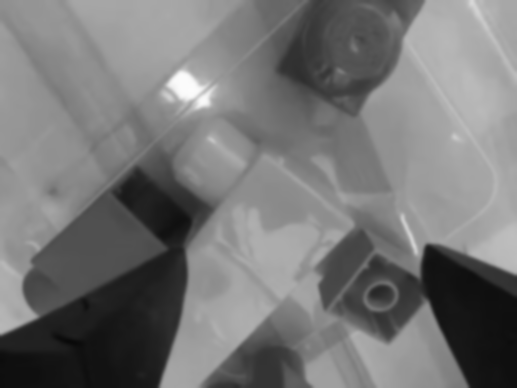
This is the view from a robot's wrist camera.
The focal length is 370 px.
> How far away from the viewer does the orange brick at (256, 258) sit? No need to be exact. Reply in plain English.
12 centimeters from the camera.
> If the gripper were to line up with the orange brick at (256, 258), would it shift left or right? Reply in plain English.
Hmm, left.
